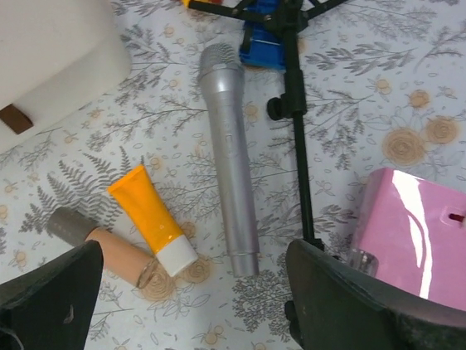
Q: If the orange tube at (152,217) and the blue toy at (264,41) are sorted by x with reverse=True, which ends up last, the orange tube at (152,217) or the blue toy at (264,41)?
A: The orange tube.
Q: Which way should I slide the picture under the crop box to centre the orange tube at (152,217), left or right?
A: Right.
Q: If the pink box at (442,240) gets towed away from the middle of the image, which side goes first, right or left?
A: Right.
